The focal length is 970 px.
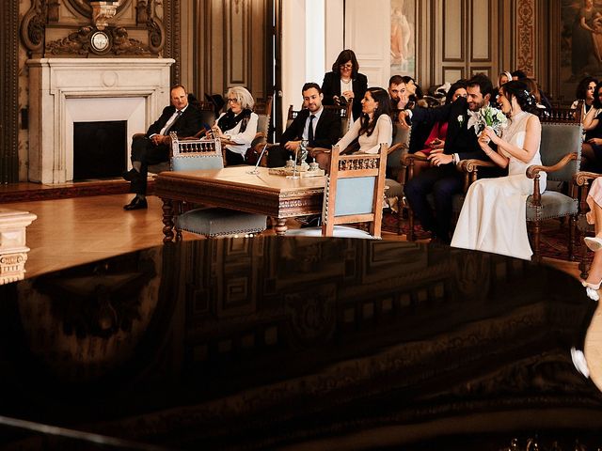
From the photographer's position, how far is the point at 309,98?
8.19 meters

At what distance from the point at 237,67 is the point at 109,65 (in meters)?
1.90

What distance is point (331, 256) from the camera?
109 inches

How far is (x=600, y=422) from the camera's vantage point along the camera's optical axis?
161 centimetres

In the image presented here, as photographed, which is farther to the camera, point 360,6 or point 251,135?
point 360,6

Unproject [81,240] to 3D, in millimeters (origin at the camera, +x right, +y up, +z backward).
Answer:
(-1762, -117, -7797)

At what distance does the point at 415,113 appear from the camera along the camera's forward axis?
770 cm

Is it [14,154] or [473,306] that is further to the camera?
[14,154]

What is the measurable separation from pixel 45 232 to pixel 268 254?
5.76 metres

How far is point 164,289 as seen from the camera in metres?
2.30

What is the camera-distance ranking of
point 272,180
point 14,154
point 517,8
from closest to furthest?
point 272,180
point 14,154
point 517,8

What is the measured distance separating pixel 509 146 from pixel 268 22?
695 centimetres

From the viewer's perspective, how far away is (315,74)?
13008 millimetres

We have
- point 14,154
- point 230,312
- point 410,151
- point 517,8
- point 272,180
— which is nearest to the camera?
point 230,312

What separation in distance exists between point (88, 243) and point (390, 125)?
8.27 feet

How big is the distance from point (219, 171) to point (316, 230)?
1.20 m

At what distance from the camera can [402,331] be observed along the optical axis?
1996 mm

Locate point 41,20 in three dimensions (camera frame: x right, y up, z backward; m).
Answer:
(-2.97, 2.36, -11.14)

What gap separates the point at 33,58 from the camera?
11133 millimetres

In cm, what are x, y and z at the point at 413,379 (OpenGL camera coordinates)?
(20, -27, -172)

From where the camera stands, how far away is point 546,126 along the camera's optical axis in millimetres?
7086

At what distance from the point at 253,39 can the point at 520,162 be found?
22.4ft

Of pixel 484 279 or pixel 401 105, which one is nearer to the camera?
pixel 484 279
